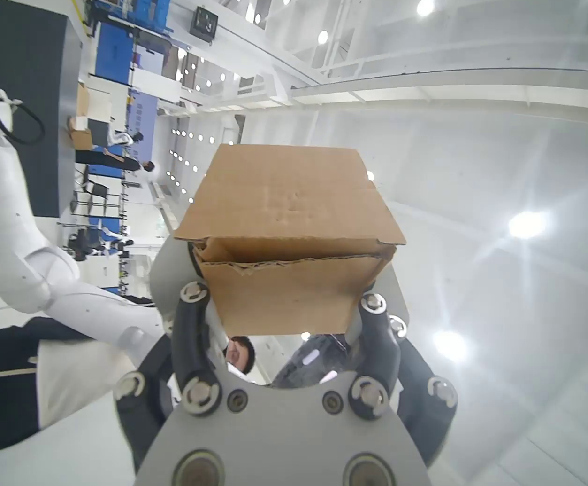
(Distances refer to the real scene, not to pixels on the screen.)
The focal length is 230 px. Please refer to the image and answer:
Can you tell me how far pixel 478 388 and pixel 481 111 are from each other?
680.6 cm

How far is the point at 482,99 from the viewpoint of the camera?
4900mm

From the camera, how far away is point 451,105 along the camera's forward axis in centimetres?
539.1

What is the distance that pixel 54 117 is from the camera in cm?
70.9

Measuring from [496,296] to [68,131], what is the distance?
801.4 centimetres

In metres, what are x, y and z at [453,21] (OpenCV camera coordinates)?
(3.730, -5.154, 4.798)

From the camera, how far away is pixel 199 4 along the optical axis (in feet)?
17.34

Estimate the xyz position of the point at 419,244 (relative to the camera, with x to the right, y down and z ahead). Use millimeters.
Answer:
(3866, 37, 6963)

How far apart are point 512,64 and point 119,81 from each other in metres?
9.27

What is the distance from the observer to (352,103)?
288.67 inches

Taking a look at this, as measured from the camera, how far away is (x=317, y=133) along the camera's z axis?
348.99 inches

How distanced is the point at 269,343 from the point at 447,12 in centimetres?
1196.5

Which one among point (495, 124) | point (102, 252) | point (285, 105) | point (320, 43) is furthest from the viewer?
point (285, 105)

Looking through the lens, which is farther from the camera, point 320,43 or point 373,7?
point 320,43

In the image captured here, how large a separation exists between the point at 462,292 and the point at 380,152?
4.77 m

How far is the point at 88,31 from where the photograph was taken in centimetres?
408.4

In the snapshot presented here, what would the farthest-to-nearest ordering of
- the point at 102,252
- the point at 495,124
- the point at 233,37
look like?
the point at 233,37
the point at 102,252
the point at 495,124

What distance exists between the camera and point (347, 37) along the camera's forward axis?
7.37m

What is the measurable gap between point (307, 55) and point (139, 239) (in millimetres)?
9382

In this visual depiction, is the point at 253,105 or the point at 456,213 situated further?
the point at 253,105

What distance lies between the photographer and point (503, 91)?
4.18 metres

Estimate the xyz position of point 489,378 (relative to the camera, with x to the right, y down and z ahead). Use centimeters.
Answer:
(507.8, 350.4, 554.2)

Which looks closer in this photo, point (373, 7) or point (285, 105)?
point (373, 7)
